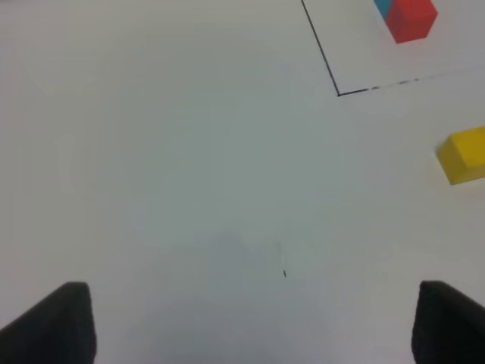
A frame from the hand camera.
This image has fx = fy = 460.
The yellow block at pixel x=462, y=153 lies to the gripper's right.
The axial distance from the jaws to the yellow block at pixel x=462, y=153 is 32.0 cm.
